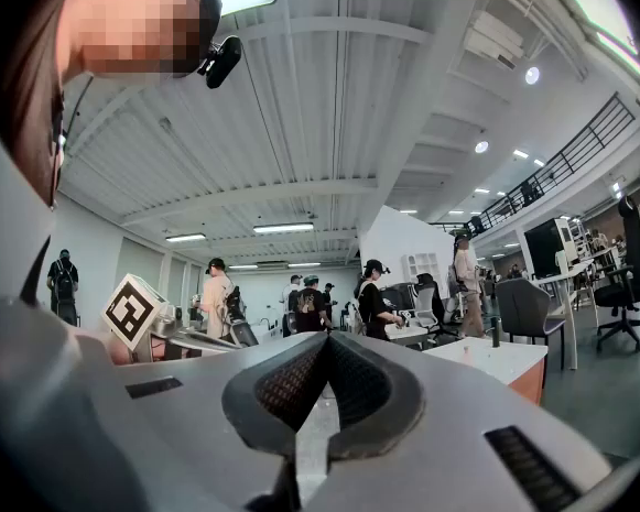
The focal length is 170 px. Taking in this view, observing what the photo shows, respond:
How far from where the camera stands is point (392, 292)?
9.731 ft

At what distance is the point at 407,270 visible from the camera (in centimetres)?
413.7

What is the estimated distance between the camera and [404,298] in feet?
9.42

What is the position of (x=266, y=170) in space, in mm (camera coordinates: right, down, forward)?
(-777, -1215, 2150)

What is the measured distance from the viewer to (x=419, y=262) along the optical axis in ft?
13.86

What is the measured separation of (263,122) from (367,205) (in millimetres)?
2191

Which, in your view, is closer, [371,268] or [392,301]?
[371,268]

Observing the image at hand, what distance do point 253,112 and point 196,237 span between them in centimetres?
301.3

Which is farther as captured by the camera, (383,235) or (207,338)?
(383,235)

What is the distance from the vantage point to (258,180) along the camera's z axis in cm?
233.2

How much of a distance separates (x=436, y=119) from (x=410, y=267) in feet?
17.36

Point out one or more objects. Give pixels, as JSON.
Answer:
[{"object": "cabinet", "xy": [506, 365]}]

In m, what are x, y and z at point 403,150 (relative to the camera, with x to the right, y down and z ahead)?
(0.951, -1.211, 1.569)

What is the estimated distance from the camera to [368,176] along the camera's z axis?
7.802ft

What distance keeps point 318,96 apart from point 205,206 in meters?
2.42

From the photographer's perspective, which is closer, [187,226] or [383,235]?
[187,226]

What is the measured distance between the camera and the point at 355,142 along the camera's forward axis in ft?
5.79

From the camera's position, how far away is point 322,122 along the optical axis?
1.50 metres
